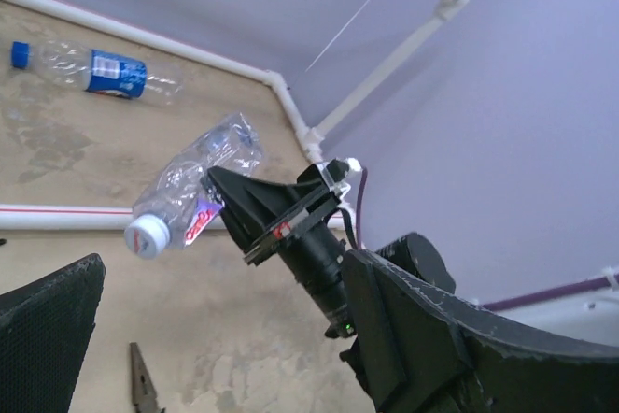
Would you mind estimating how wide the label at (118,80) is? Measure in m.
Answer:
0.077 m
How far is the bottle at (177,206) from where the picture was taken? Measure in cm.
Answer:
33.3 cm
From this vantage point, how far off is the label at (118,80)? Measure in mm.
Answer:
570 mm
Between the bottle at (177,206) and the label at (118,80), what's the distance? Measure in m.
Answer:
0.318 m
